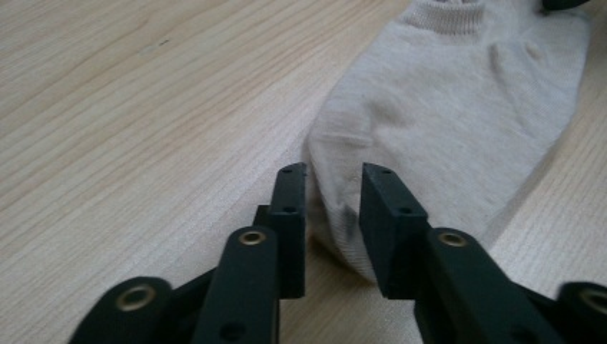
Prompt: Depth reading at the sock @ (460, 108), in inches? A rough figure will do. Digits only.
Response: 5

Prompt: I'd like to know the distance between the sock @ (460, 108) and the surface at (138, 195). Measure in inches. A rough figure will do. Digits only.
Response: 6

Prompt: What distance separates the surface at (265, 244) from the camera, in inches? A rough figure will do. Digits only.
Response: 3

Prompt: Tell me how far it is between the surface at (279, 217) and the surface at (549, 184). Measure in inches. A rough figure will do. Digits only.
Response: 5

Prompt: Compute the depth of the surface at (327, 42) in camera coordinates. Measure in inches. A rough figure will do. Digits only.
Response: 7

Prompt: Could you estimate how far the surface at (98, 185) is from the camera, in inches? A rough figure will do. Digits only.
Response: 5

